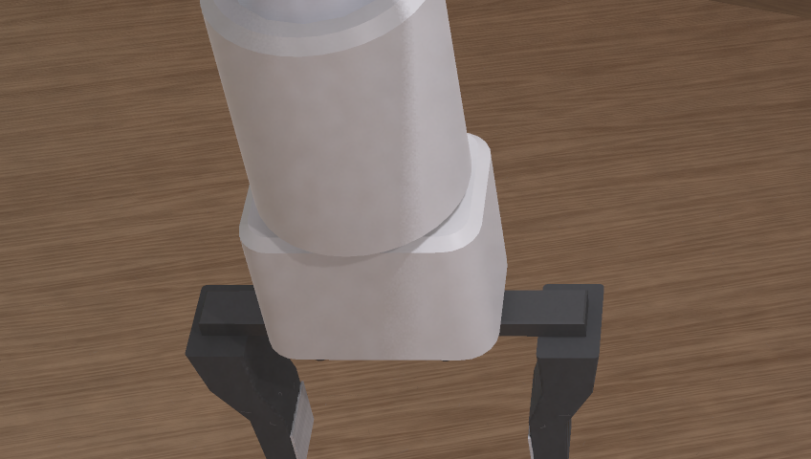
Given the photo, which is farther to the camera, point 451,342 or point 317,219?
point 451,342

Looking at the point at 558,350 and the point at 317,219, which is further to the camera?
the point at 558,350

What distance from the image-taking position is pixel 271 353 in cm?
57.5

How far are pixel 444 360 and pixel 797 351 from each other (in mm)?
2050

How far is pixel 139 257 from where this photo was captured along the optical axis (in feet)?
9.06

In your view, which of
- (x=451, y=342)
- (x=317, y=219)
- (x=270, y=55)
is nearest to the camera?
(x=270, y=55)

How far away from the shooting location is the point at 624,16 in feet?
11.51

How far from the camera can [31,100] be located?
10.611 ft

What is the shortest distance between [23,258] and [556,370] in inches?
90.49

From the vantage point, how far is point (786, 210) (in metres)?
2.85

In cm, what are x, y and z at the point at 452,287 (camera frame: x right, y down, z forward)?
(1.2, 1.5, 50.6)

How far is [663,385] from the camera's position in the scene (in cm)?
245.1

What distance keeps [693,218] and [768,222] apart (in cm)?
10.4

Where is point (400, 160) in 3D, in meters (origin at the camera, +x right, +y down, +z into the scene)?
(-0.001, -0.016, 0.473)

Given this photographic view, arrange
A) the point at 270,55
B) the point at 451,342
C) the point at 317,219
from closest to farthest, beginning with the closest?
the point at 270,55
the point at 317,219
the point at 451,342

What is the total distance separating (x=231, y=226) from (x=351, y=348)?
232.4cm

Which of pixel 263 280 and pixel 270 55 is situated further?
pixel 263 280

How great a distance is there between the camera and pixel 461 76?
3.29 metres

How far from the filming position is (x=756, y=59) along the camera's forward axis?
10.928 feet

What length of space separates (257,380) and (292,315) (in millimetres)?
49

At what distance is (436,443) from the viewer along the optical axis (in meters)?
2.35

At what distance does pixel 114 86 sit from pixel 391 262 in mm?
2828

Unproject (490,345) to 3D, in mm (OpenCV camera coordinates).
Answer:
(22, 30, 526)
